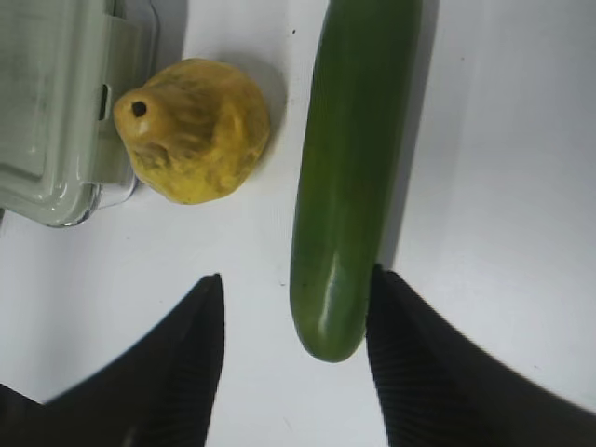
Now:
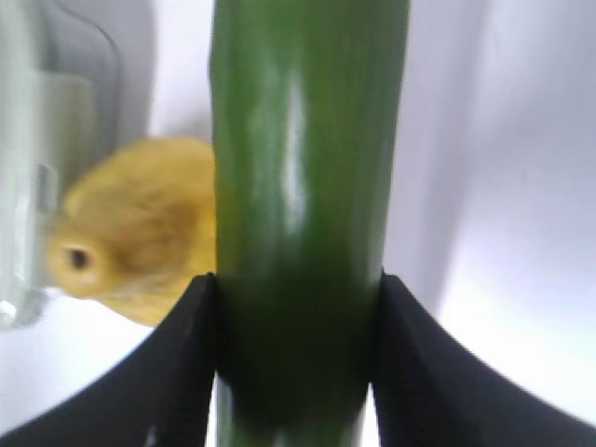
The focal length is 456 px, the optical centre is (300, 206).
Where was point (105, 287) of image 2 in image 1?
[155, 133]
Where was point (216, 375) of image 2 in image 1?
on the gripper
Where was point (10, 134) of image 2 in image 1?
[79, 55]
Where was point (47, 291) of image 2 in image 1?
[101, 187]
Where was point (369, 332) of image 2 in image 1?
on the gripper
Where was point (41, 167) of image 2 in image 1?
[101, 80]
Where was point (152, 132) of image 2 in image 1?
hidden
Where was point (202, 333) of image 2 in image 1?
on the gripper
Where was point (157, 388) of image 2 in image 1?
on the gripper
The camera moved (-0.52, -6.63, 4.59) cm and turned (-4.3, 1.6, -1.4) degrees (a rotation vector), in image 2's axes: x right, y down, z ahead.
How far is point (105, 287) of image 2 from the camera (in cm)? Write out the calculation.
In image 1: (155, 133)
Lens distortion: small
Without the rotation = (155, 133) rotated by (4.3, -1.6, 1.4) degrees = (141, 93)
Parallax in y = 93 - 287 = -194 px
Pixels from centre = 93 - 206 = -113 px
Depth = (focal length × move down - pixels from centre × move ahead) / parallax = (456 × (-6.63) - (-113) × 4.59) / (-194) = (-3023.28 - (-518.67)) / (-194) = -2504.61 / (-194) = 12.9 cm
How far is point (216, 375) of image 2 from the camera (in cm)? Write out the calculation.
In image 1: it moves with the camera, so can't triangulate
Estimated depth ≈ 10.3 cm
